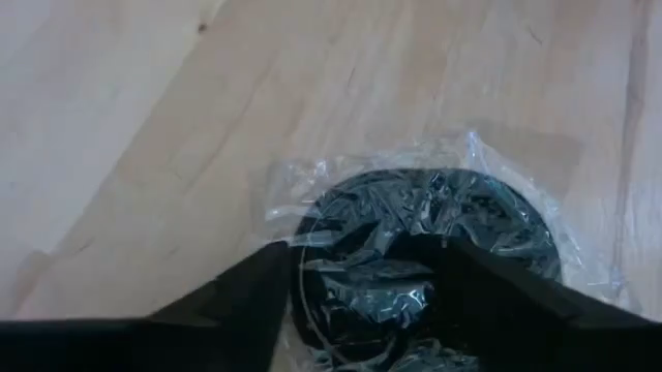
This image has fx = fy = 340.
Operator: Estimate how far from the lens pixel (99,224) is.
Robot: 105mm
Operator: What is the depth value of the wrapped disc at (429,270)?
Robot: 101mm
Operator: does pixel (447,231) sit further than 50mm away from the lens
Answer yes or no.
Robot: yes
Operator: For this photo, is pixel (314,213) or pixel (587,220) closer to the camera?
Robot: pixel (314,213)
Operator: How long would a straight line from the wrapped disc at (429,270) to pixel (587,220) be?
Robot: 92mm
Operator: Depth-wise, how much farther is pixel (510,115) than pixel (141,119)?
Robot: 34mm
